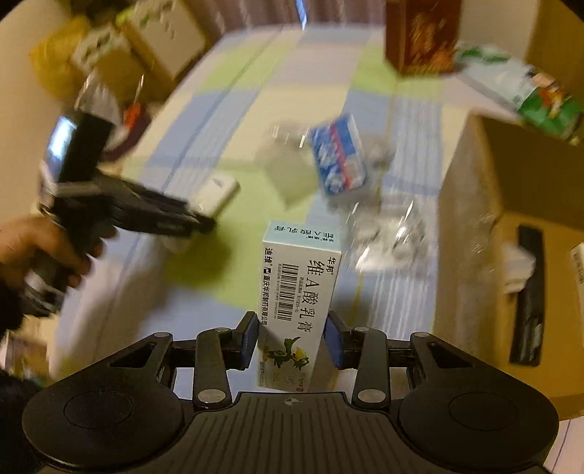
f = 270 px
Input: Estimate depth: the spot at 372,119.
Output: Looks like 12.5 inches.
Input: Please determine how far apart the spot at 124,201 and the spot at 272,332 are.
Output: I get 6.0 inches.
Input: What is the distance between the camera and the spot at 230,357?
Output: Around 3.6 inches.
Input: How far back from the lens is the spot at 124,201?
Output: It's 7.1 inches away.
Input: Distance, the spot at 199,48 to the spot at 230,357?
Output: Best guess: 53.3 inches.
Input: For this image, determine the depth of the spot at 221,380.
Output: Estimated at 2.5 inches.
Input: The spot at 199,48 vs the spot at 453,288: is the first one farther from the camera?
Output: Yes.
